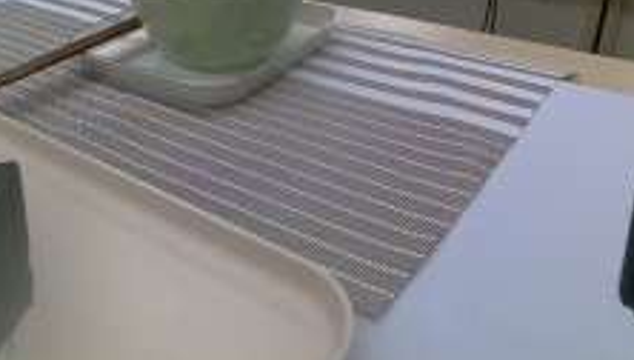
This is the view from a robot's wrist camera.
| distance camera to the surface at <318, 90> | 380 mm |
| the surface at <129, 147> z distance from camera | 325 mm |
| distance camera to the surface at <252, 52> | 385 mm |
